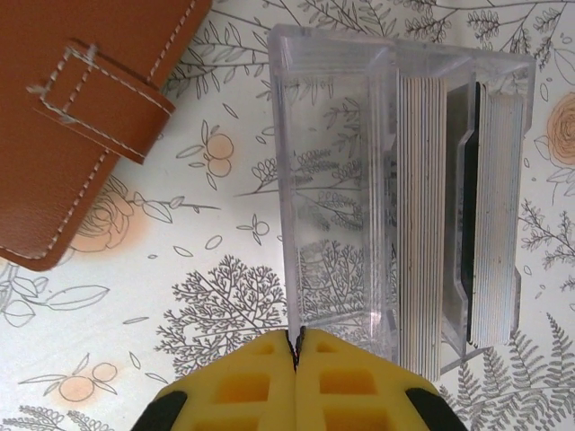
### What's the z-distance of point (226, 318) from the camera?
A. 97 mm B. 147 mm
B. 147 mm

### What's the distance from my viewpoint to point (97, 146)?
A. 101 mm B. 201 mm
A. 101 mm

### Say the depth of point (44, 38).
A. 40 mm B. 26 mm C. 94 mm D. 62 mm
C. 94 mm

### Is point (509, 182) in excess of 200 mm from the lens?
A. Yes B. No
B. No

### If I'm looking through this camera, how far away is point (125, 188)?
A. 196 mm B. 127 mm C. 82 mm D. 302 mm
B. 127 mm

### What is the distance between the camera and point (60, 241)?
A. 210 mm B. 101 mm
B. 101 mm

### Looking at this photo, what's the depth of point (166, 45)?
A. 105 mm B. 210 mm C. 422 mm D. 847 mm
A. 105 mm

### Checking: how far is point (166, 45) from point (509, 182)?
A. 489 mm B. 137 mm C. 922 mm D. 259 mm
B. 137 mm

